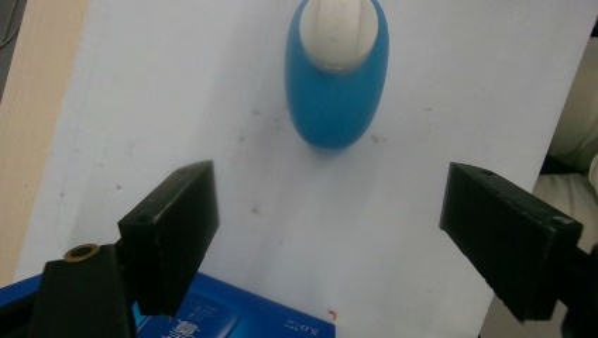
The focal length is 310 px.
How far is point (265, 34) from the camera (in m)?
0.32
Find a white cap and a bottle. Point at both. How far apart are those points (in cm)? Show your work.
White cap: pixel (339, 21), depth: about 11.9 cm
Bottle: pixel (337, 40), depth: about 12.3 cm
Difference in the image plane: about 0.6 cm
Depth difference = 12.3 - 11.9 = 0.4 cm
Distance = sqrt(difference in the image plane^2 + depth difference^2) = sqrt(0.6^2 + 0.4^2) = 0.7 cm
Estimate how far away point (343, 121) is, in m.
0.15
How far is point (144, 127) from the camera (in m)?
0.33
